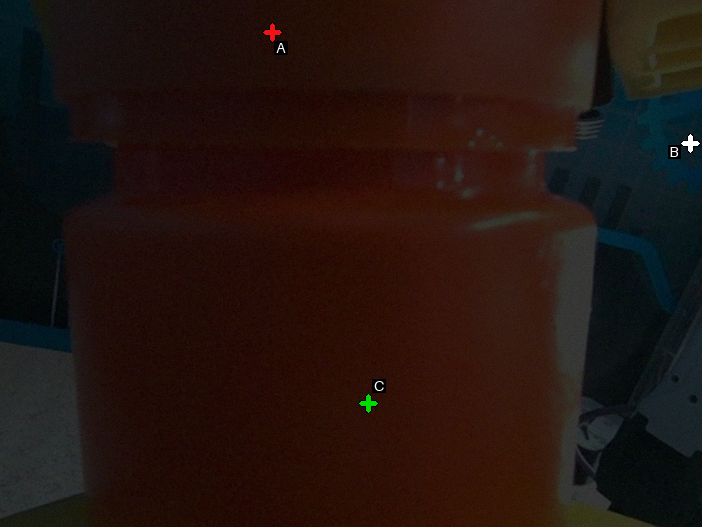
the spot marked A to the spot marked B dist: 785 mm
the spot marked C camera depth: 49 mm
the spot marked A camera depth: 47 mm
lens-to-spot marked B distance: 711 mm
